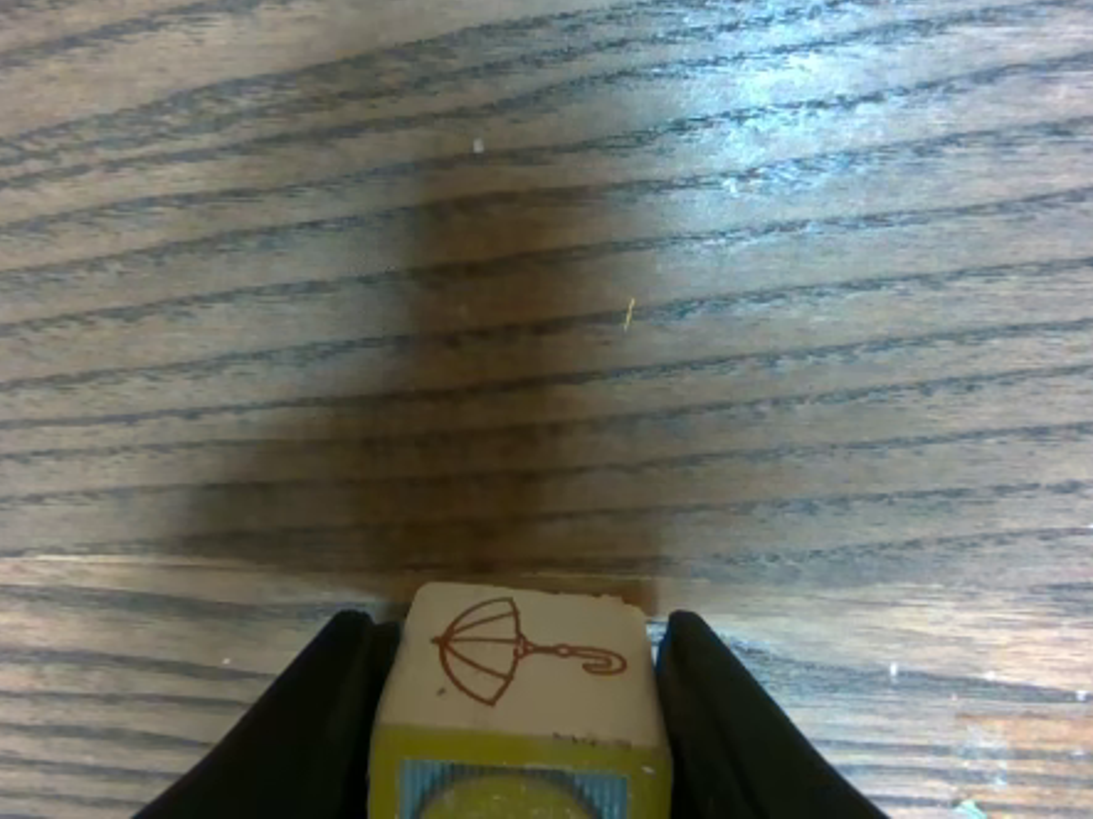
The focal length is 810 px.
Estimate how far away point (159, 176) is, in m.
0.099
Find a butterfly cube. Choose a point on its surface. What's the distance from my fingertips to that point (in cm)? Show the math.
Where the fingertips would meet: pixel (488, 660), depth: about 9.5 cm
Butterfly cube: pixel (519, 731), depth: about 7.5 cm
Forward = object depth - fingertip depth = 7.5 - 9.5 = -2.0 cm
Right of the fingertips: about 0.3 cm
Down from the fingertips: about -0.1 cm
Straight-line distance = sqrt(forward^2 + right^2 + down^2) = sqrt((-2.0)^2 + 0.3^2 + (-0.1)^2) = 2.0 cm
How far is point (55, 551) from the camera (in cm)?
11.0
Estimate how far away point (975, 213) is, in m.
0.093
